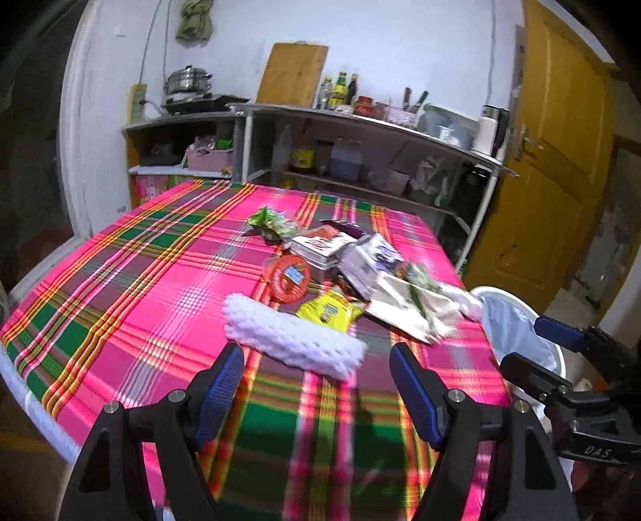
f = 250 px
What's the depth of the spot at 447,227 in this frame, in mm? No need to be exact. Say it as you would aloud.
One thousand two hundred twenty-eight millimetres
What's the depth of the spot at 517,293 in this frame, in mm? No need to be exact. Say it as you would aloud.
One thousand one hundred nineteen millimetres
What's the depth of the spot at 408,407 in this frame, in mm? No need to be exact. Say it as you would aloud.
Eighty-seven millimetres
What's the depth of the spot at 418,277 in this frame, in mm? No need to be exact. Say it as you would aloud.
Two hundred ninety-one millimetres
